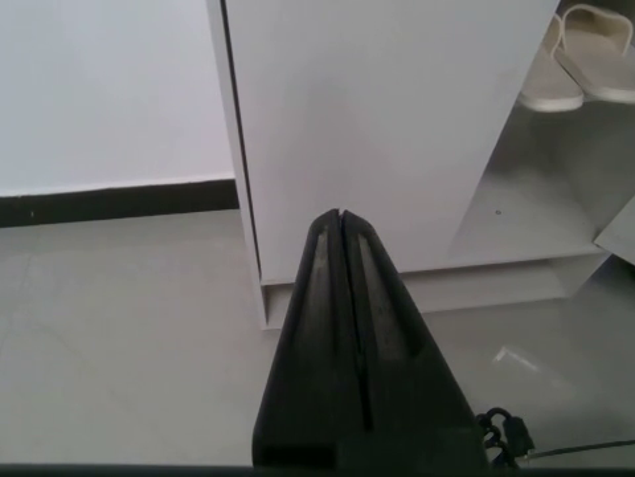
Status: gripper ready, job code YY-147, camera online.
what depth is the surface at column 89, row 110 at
Roughly 67.6 cm.
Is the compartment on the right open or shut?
The compartment on the right is open.
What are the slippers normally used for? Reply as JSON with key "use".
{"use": "wearing on the feet indoors"}
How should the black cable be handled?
Lift gently, don't yank it.
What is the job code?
YY-147
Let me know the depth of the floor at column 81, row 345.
Roughly 69.6 cm.
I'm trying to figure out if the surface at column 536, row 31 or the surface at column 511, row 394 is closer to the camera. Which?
The surface at column 536, row 31.
